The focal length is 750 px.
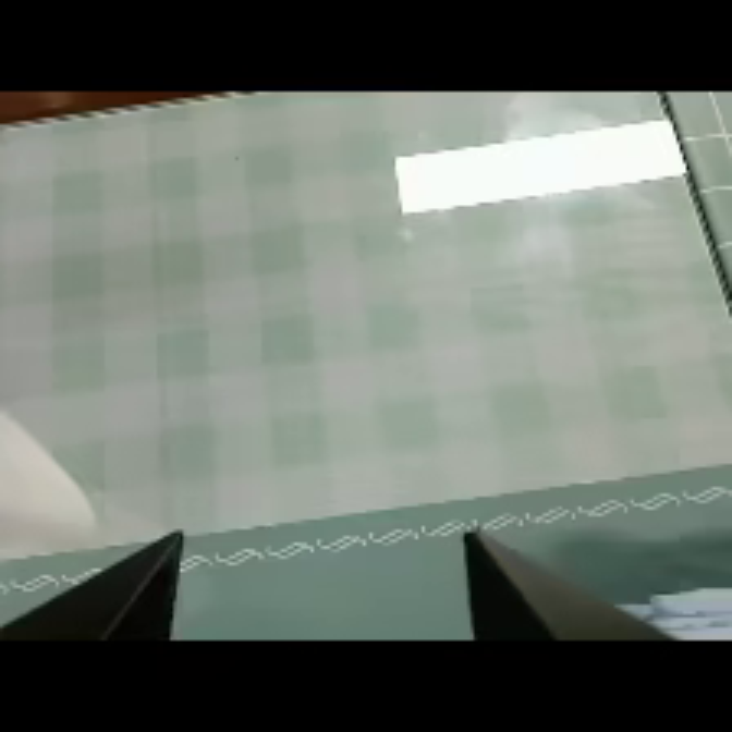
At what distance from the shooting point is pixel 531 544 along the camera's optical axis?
0.505 m

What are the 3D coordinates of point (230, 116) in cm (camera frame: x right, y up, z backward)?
(-7.6, 25.3, -65.2)

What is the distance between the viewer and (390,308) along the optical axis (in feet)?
1.888

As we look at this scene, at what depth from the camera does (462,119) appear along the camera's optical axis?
0.634 m

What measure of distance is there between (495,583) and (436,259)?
0.447 meters

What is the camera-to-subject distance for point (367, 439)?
0.541 m

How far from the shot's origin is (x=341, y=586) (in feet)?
1.656

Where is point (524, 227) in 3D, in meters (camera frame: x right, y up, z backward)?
(0.164, 0.142, -0.593)

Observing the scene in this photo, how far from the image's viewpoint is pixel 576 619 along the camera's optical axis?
5.51 inches

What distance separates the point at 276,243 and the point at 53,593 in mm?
312

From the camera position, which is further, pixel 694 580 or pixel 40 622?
pixel 694 580

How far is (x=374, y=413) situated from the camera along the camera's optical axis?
0.548 meters

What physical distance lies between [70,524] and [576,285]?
0.416 metres

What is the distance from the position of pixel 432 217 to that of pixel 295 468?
0.233 meters

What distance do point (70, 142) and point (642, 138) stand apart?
48.1 cm

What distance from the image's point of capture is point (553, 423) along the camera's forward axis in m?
0.535

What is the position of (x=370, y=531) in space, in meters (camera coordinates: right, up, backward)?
(0.037, -0.086, -0.517)

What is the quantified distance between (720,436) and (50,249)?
0.528 meters

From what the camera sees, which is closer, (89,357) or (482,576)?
(482,576)

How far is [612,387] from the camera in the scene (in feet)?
1.776

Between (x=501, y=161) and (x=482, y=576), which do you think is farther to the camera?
(x=501, y=161)
